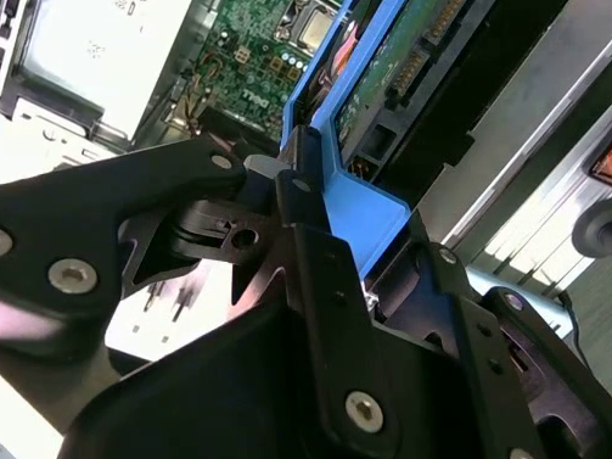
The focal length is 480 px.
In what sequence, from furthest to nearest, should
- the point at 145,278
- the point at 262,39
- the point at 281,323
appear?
the point at 262,39
the point at 145,278
the point at 281,323

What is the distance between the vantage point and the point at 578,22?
34.5cm

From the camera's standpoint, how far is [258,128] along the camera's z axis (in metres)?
0.467

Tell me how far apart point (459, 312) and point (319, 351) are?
0.040 m

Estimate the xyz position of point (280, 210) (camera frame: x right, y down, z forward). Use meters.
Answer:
(-0.006, -0.004, 0.107)

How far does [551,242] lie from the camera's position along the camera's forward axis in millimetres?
570

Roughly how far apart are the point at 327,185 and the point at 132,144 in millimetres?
241

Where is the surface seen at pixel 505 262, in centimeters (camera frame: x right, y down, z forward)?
(24.4, 4.0, 58.5)

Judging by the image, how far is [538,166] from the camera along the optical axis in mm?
325

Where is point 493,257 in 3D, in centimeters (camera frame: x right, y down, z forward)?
(22.7, 3.4, 58.0)

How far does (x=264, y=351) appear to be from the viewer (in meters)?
0.078

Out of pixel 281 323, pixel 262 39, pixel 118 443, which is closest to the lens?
pixel 118 443

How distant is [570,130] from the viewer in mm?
311

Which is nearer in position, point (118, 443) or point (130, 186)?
point (118, 443)

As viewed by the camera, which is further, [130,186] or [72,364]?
[130,186]

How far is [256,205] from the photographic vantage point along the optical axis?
4.44 inches

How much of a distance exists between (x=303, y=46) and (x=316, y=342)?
15.40 inches

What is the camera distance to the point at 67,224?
0.078 metres

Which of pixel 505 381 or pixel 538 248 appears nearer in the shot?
pixel 505 381

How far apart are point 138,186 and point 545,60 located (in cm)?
37.2

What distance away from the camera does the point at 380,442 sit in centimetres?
6.4

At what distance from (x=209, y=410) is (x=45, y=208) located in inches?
1.67
